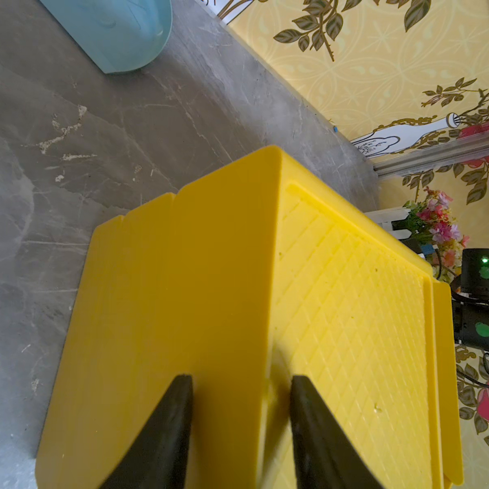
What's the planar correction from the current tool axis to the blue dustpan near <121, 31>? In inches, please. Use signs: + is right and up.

(-4.7, 5.5)

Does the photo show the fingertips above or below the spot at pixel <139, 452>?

above

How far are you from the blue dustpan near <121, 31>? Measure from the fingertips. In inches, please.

13.3

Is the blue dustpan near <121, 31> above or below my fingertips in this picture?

above

